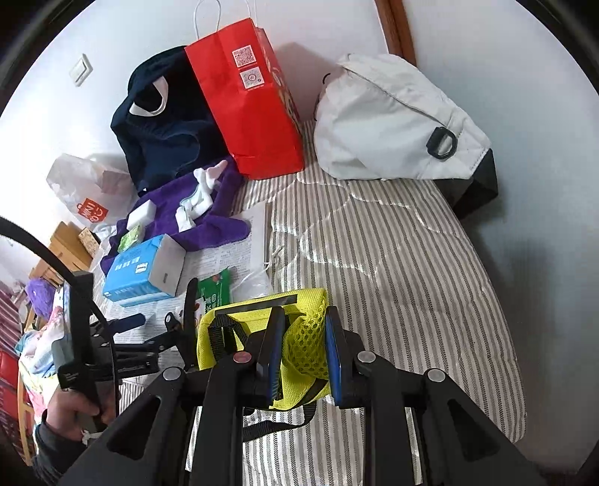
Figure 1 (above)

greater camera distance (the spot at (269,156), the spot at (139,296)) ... the spot at (269,156)
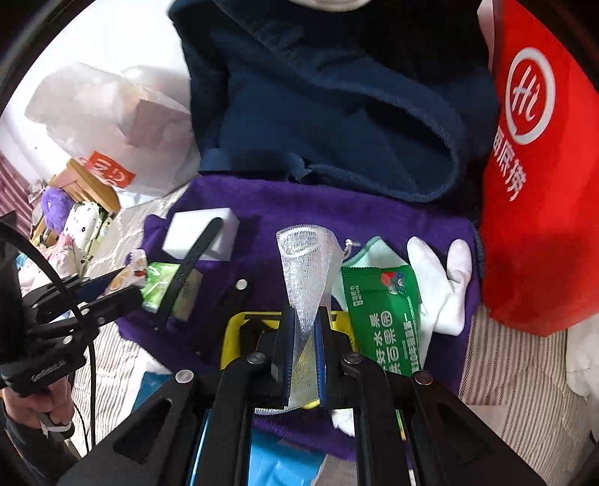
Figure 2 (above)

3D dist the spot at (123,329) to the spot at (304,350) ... 0.21m
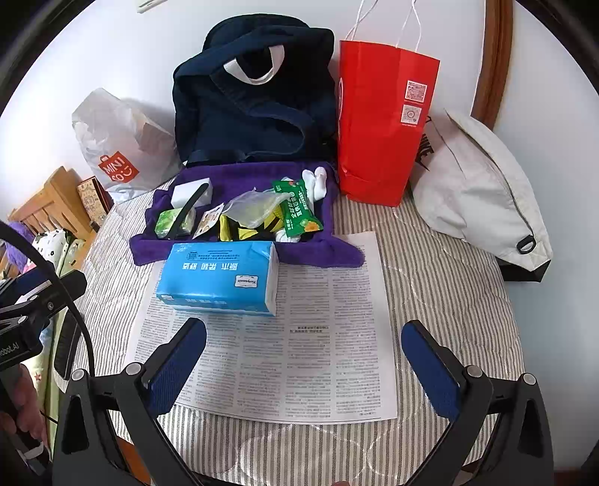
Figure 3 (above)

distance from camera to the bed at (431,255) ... 0.33m
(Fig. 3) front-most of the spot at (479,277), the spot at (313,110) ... the spot at (479,277)
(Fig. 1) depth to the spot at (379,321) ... 0.20m
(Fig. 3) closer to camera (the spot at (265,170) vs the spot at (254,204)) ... the spot at (254,204)
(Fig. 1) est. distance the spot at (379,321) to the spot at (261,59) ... 0.35m
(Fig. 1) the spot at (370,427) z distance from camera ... 0.05m
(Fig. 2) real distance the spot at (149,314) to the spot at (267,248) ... 0.16m
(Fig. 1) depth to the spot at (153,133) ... 0.39m
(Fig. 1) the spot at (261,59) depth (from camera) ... 0.22m
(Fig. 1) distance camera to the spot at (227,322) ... 0.14m
